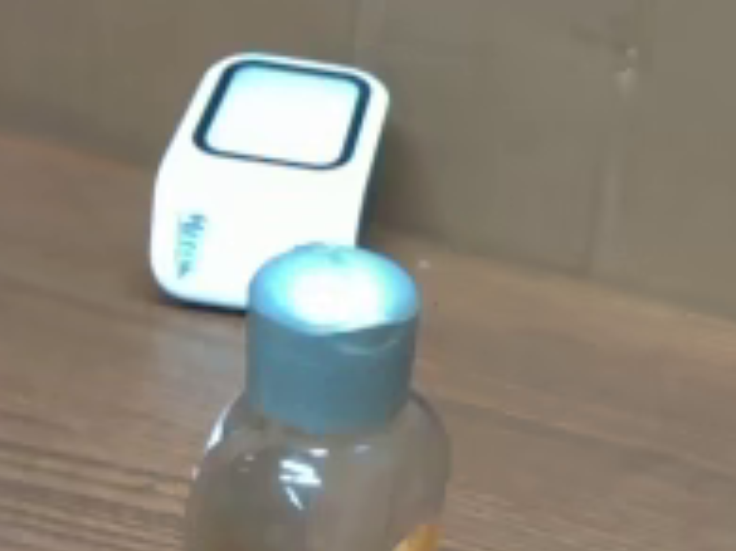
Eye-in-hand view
Q: Where along the depth axis is point (156,103), counting from the camera? (Unit: centimetres) Roughly is fine. Just the number.
A: 74
Q: From the camera, how far is point (379,167)? (Unit: centimetres) Roughly is fine. Just the number.
A: 69
Q: In terms of distance to the camera, which is greater: point (564,277) or point (16,13)?
A: point (16,13)
Q: How far does the camera sit from point (284,32)? (Unit: centimetres) Roughly is fine. Just the number.
A: 69
Q: Estimate the distance between the camera and point (24,258). (Unit: centimetres) Roughly is fine. Just the number.
A: 61
